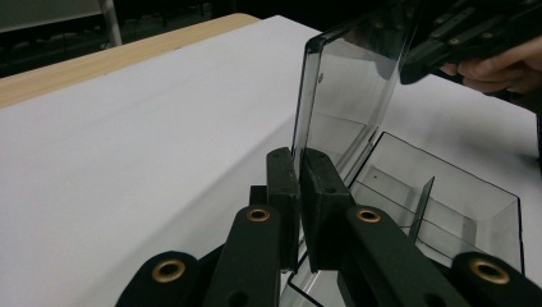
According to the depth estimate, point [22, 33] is 1416 mm from the camera.
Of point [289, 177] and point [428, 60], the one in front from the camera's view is point [289, 177].
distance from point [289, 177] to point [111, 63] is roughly 410 mm
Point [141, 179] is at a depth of 242 mm.
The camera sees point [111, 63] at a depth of 395 mm.
